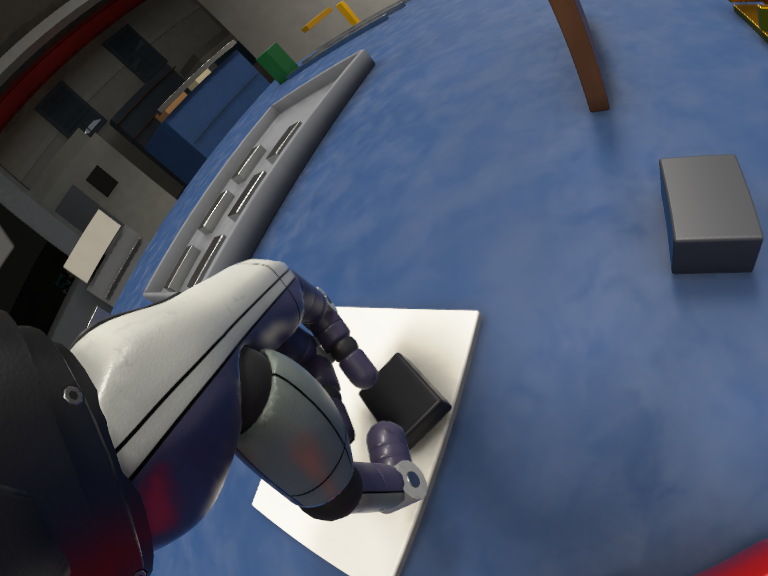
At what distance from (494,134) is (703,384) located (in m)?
0.26

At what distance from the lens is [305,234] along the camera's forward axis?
0.40 metres

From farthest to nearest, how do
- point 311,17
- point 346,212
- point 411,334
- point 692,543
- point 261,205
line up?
point 311,17
point 261,205
point 346,212
point 411,334
point 692,543

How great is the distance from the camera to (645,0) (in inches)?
10.88

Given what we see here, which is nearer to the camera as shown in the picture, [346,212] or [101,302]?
[346,212]

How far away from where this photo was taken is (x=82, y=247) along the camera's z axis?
2361mm

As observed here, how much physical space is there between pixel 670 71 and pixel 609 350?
0.27 meters

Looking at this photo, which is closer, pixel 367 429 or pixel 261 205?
pixel 367 429

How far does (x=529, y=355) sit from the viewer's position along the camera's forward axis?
18.1 centimetres

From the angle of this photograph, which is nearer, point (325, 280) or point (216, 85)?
point (325, 280)

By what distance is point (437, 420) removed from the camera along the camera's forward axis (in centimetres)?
18.0

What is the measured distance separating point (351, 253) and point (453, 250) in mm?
107

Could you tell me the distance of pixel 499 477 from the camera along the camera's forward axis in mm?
155

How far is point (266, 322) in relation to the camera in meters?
0.10

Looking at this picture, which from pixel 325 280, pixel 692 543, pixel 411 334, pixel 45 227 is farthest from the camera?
pixel 45 227

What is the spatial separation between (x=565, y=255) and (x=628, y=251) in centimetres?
3.9

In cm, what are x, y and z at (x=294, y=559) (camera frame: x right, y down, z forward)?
(-5.9, 17.8, 18.7)

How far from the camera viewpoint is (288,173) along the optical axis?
0.50m

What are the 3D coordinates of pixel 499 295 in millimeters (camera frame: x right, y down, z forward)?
(70, 5, 212)

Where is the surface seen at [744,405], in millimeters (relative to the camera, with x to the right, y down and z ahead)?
(159, 52, 98)

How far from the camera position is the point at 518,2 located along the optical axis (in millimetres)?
465

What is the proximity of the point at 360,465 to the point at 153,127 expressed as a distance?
921.3cm

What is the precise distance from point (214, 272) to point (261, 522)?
29.8 centimetres
